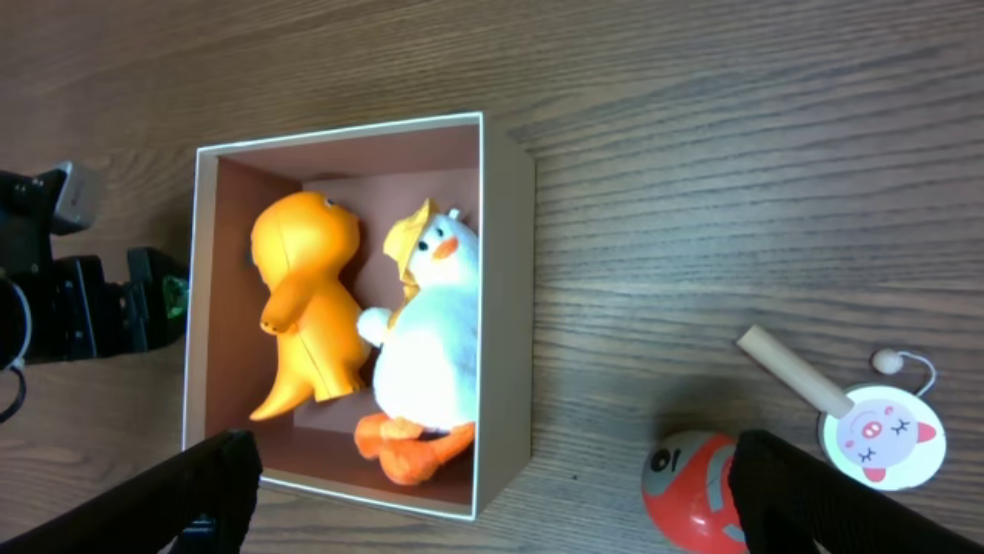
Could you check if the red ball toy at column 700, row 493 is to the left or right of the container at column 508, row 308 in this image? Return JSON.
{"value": "right"}
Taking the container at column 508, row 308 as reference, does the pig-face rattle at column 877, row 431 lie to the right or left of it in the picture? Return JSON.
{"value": "right"}
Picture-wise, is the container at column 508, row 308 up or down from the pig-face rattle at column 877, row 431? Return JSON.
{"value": "up"}
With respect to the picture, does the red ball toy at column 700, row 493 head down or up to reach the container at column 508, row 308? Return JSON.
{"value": "up"}
